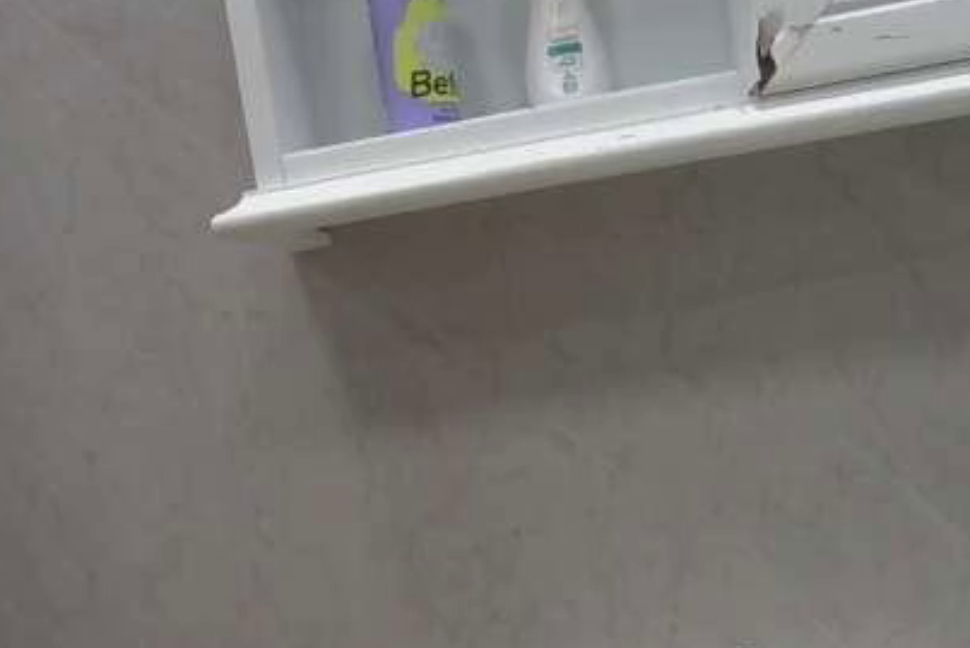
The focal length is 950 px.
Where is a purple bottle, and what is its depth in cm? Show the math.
Location: (422, 78)
Edge pixels: (374, 29), (446, 19)
Apparent size = √((446 − 374)² + (29 − 19)²) = 73 px
Physical size ≈ 4.1 cm
Depth = focal length × physical size ÷ apparent size = 950 × 4.1 ÷ 73 = 53.4 cm
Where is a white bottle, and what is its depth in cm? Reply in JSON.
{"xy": [566, 49], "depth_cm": 53.8}
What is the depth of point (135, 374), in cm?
66.4
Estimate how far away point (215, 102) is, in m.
0.632
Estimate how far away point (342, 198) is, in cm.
50.0
